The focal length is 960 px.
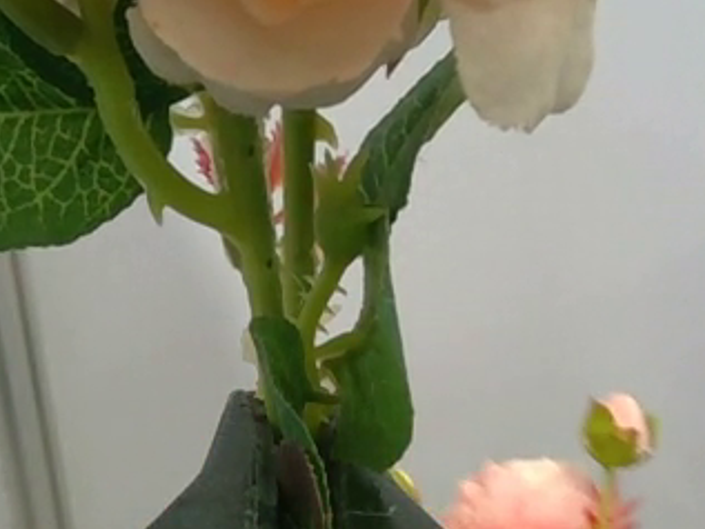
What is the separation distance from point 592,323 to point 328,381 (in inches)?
17.89

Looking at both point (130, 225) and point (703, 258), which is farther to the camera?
point (130, 225)

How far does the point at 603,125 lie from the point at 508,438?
0.193 metres

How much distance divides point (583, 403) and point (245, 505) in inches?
19.34

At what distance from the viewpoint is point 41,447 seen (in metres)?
0.648

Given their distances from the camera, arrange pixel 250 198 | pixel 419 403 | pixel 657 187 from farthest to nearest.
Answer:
pixel 419 403 → pixel 657 187 → pixel 250 198

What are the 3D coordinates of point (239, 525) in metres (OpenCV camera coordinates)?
(-0.011, 0.025, 0.090)

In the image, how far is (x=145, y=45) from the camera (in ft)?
0.271

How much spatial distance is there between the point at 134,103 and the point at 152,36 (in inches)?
0.61

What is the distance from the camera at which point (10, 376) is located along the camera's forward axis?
2.054 feet

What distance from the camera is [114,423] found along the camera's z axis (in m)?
0.642

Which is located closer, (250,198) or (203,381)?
(250,198)

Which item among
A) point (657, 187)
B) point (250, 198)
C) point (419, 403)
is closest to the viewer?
point (250, 198)

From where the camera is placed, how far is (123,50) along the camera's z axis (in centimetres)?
9.2

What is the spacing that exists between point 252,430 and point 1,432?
1.866 feet

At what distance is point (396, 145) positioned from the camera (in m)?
0.103

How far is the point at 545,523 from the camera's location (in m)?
0.385

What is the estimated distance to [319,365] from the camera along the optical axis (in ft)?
0.373

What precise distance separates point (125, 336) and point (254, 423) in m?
0.514

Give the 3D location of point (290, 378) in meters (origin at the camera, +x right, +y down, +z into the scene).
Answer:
(-0.007, 0.013, 0.112)

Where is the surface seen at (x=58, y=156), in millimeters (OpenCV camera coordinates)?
(-34, -12, 109)

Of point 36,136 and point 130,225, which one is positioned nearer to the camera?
point 36,136

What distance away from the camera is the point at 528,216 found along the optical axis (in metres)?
0.538
